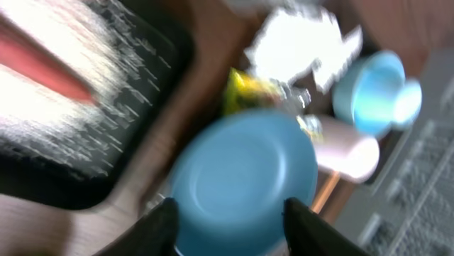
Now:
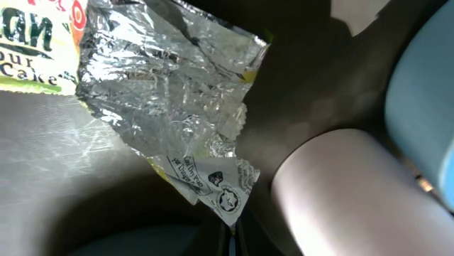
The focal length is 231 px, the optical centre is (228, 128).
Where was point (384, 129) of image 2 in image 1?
[334, 115]
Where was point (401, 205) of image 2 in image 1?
[345, 128]
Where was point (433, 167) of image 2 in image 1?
[350, 117]
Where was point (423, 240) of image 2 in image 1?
[353, 133]
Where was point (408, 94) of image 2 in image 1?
[337, 99]
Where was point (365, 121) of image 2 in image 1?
[327, 113]
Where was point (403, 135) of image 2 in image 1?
[340, 112]
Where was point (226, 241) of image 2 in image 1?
on the gripper
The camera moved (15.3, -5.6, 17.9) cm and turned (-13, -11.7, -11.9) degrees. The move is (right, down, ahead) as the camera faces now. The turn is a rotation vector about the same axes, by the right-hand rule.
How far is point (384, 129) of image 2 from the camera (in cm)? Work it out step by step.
Same point in image 1: (334, 115)
Lens distortion: small
Corrected for the turn = (334, 115) rotated by (13, 11.7, 11.9) degrees = (409, 87)
Shift in y = 87 − 129 = -42 px
Pixels from centre = 87 − 128 = -41 px
Depth = (focal length × move down − pixels from centre × move ahead) / shift = (231 × (-5.6) − (-41) × 17.9) / (-42) = (-1293.6 − (-733.9)) / (-42) = -559.7 / (-42) = 13.3 cm
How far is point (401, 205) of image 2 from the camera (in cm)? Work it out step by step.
Same point in image 1: (345, 128)
Lens distortion: small
Corrected for the turn = (345, 128) rotated by (13, 11.7, 11.9) degrees = (417, 105)
Shift in y = 105 − 205 = -100 px
Pixels from centre = 105 − 128 = -23 px
Depth = (focal length × move down − pixels from centre × move ahead) / shift = (231 × (-5.6) − (-23) × 17.9) / (-100) = (-1293.6 − (-411.7)) / (-100) = -881.9 / (-100) = 8.8 cm
